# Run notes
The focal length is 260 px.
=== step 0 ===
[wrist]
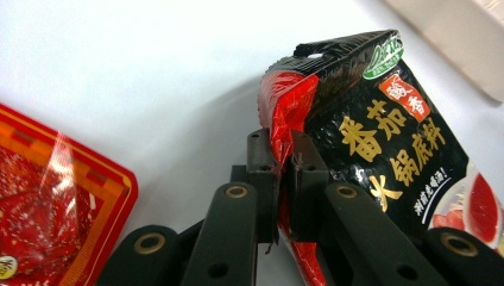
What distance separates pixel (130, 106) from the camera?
Its depth is about 15.5 centimeters.
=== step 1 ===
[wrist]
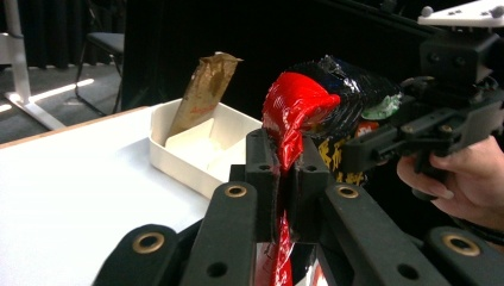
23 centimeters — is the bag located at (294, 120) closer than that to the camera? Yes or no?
Yes.
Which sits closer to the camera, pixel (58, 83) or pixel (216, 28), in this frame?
Pixel (216, 28), I think.
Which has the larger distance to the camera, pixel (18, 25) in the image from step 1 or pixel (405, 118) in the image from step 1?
Pixel (18, 25) in the image from step 1 is further.
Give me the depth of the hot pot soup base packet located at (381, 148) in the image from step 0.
Around 11.6 centimeters.
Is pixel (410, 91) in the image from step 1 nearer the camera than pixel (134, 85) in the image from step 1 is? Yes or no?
Yes.
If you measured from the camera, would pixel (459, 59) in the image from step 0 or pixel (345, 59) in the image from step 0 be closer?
That would be pixel (345, 59) in the image from step 0.
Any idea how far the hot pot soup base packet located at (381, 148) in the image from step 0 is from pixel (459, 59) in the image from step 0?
Just about 20.4 centimeters.
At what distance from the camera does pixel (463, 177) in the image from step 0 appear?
I'd estimate 13.8 centimeters.
